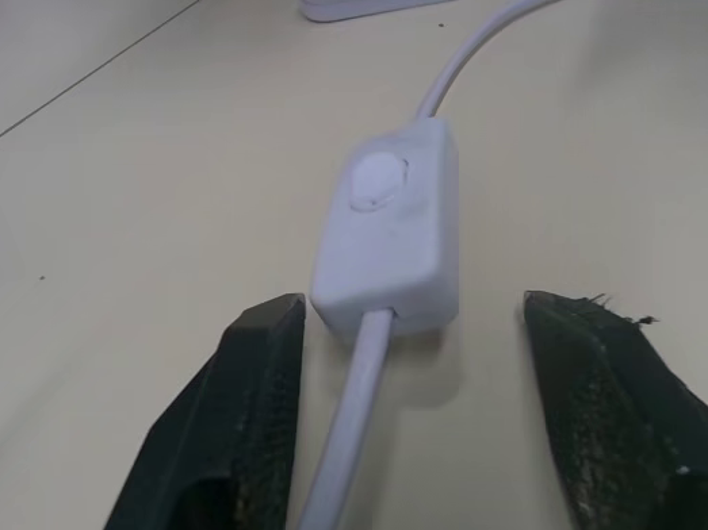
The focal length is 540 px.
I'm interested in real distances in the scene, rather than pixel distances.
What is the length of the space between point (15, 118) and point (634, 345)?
21.9cm

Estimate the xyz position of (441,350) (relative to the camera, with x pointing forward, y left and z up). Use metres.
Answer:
(0.103, -0.017, -0.017)

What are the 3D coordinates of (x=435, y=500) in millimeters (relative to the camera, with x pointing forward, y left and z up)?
(86, -13, -38)

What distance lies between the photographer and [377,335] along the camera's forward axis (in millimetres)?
91

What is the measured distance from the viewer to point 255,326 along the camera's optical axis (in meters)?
0.088

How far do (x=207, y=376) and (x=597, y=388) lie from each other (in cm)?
5.5

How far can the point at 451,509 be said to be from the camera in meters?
0.085

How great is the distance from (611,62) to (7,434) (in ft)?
0.599

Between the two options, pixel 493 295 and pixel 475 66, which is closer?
pixel 493 295

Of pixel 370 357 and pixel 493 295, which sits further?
pixel 493 295

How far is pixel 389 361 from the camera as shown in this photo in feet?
0.341

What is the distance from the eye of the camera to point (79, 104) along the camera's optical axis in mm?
201

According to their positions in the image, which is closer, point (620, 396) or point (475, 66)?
point (620, 396)

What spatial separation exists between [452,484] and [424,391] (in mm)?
17

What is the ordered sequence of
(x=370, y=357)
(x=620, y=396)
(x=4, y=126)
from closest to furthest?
(x=620, y=396) → (x=370, y=357) → (x=4, y=126)

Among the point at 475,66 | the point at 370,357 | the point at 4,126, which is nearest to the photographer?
the point at 370,357

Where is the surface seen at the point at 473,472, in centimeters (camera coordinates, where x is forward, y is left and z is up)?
(8.8, -2.0, -3.5)

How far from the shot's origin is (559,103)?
0.146m

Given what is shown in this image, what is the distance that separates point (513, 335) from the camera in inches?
4.04

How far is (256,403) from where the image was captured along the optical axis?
70 millimetres

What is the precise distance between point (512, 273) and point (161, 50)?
0.180 metres

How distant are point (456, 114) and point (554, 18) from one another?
0.065 m

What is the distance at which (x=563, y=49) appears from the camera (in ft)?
0.540
